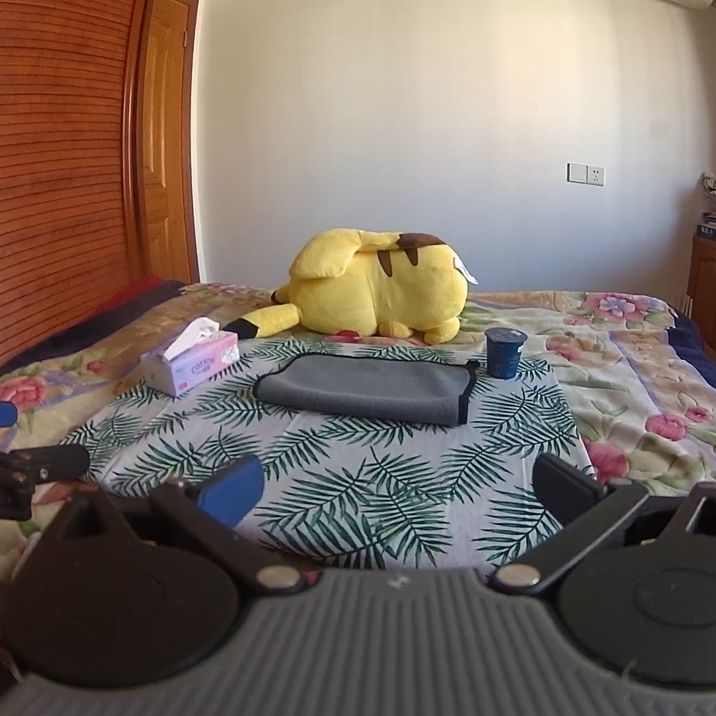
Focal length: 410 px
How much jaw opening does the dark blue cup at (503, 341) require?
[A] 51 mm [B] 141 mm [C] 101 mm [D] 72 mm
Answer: A
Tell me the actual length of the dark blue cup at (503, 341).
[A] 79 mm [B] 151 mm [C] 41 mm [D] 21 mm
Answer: A
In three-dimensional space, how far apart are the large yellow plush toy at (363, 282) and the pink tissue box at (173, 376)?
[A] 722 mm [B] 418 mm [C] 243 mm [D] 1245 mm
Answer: B
